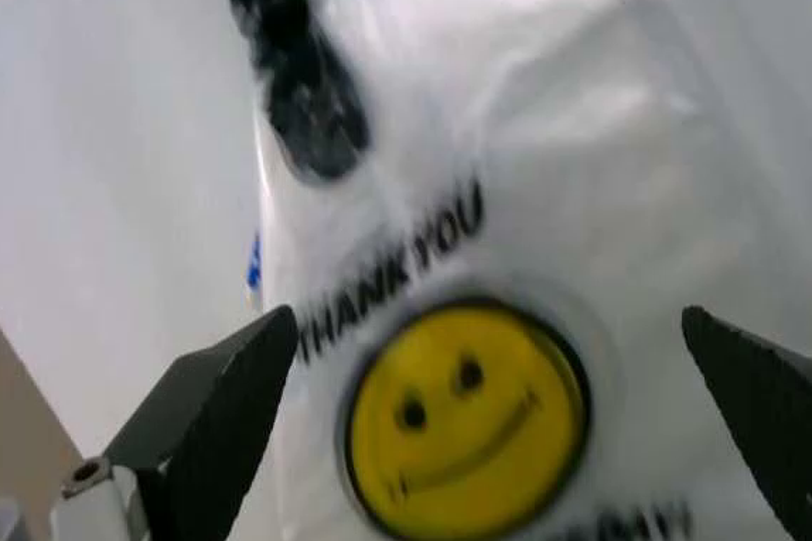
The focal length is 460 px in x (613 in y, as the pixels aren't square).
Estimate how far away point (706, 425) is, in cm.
19.4
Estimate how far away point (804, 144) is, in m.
0.169
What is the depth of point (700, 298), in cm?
18.1
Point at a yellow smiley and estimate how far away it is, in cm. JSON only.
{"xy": [467, 411], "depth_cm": 24.2}
